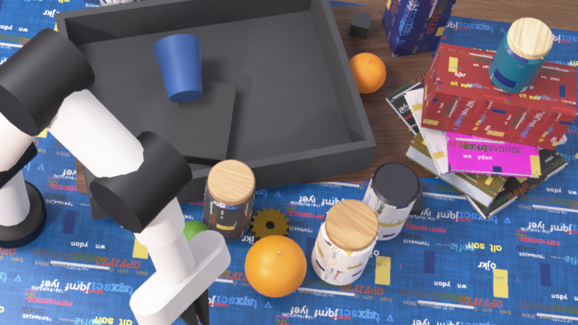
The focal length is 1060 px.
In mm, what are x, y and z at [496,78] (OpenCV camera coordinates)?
(280, -114, 1426)

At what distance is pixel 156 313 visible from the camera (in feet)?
3.726

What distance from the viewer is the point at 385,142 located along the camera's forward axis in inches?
61.97

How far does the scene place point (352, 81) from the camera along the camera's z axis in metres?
1.528

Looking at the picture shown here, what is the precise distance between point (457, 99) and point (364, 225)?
0.226 meters

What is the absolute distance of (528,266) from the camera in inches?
59.36

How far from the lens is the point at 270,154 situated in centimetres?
154.0

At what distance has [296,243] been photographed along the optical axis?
56.08 inches

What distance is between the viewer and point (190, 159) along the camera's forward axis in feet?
4.954

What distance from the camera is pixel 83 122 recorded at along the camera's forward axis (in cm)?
100.9

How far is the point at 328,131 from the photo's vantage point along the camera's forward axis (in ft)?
5.147

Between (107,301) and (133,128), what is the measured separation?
0.264 meters

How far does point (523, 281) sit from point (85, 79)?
29.82 inches

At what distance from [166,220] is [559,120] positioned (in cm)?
63.0

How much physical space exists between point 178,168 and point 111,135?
77mm

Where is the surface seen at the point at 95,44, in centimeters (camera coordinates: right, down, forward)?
(-29.1, -17.7, 159.5)

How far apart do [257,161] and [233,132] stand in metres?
0.115

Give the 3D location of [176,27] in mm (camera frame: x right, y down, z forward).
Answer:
(-172, -206, 1616)
